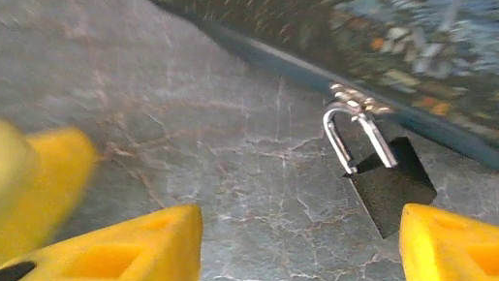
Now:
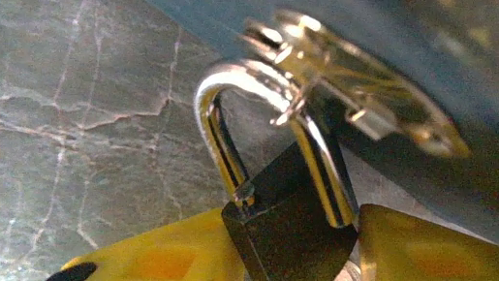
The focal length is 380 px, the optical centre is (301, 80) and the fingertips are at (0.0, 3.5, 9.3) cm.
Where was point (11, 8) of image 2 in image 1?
[253, 102]
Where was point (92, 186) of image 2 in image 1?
[299, 177]
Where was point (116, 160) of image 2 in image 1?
[307, 163]
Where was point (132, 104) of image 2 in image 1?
[309, 134]
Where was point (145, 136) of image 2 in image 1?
[318, 149]
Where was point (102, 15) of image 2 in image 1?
[288, 96]
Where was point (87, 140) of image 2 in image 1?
[293, 155]
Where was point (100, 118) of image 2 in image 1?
[296, 144]
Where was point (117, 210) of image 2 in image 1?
[313, 188]
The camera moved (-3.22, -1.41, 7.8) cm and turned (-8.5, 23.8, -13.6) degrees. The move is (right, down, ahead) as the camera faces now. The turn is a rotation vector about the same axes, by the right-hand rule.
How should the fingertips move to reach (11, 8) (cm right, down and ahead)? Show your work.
Same point in image 1: (253, 102)
Lens distortion: small
With the camera's turn undone = (253, 102) rotated by (8.5, -23.8, 13.6) degrees = (76, 9)
Disparity in x = 76 - 11 = 65 px
Pixels from centre = 76 - 301 = -225 px
Depth = (focal length * move right - pixels from centre * move ahead) / disparity = (380 * (-3.22) - (-225) * 7.8) / 65 = (-1223.6 - (-1755)) / 65 = 531.4 / 65 = 8.2 cm
Right of the camera = (x - centre x) * depth / focal length = (11 - 301) * 8.2 / 380 = -6.3 cm
Down from the camera = (y - centre y) * depth / focal length = (8 - 80) * 8.2 / 380 = -1.6 cm
Offset = (right, down, depth) - fingertips = (-6.3, -1.6, 8.2) - (0.0, 3.5, 9.3) = (-6.3, -5.1, -1.1) cm
Between the fingers? no
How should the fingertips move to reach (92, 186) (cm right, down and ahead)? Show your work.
Same point in image 1: (299, 177)
Lens distortion: small
With the camera's turn undone = (299, 177) rotated by (8.5, -23.8, 13.6) degrees = (116, 102)
Disparity in y = 102 - 186 = -84 px
Pixels from centre = 102 - 80 = 22 px
Depth = (focal length * move down - pixels from centre * move ahead) / disparity = (380 * (-1.41) - 22 * 7.8) / (-84) = (-535.8 - 171.6) / (-84) = -707.4 / (-84) = 8.4 cm
Right of the camera = (x - centre x) * depth / focal length = (92 - 301) * 8.4 / 380 = -4.6 cm
Down from the camera = (y - centre y) * depth / focal length = (186 - 80) * 8.4 / 380 = 2.3 cm
Offset = (right, down, depth) - fingertips = (-4.6, 2.3, 8.4) - (0.0, 3.5, 9.3) = (-4.6, -1.2, -0.9) cm
Between the fingers? maybe
